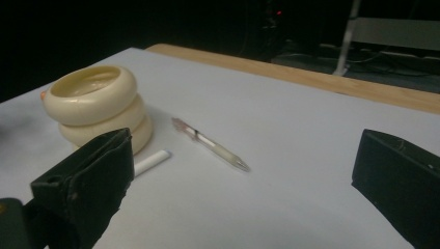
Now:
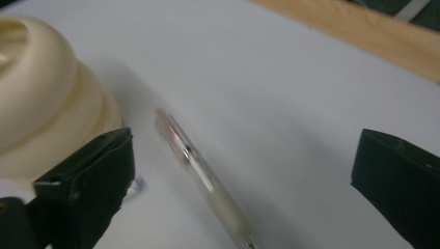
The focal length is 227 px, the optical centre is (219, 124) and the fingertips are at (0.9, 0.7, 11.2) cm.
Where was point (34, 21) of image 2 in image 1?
[125, 69]
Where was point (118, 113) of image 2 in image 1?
[151, 125]
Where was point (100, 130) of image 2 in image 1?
[138, 131]
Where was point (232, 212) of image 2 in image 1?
[227, 152]
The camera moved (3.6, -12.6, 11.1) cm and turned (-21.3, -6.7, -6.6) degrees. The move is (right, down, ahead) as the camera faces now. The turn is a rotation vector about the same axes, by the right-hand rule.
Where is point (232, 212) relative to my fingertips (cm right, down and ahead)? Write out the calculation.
Match in image 1: (227, 152)
Lens distortion: small
Without the rotation = (227, 152) rotated by (21.3, 6.7, 6.6) degrees = (256, 69)
Shift in y = 69 − 212 = -143 px
Pixels from centre = 69 − 124 = -55 px
Depth = (focal length × move down − pixels from centre × move ahead) / shift = (227 × (-12.6) − (-55) × 11.1) / (-143) = (-2860.2 − (-610.5)) / (-143) = -2249.7 / (-143) = 15.7 cm
Right of the camera = (x − centre x) × depth / focal length = (232 − 219) × 15.7 / 227 = 0.9 cm
Down from the camera = (y − centre y) × depth / focal length = (212 − 124) × 15.7 / 227 = 6.1 cm
From the fingertips = (right, down, depth) − fingertips = (0.9, 6.1, 15.7) − (0.9, 0.7, 11.2) = (0.0, 5.4, 4.5) cm
Between the fingers? no
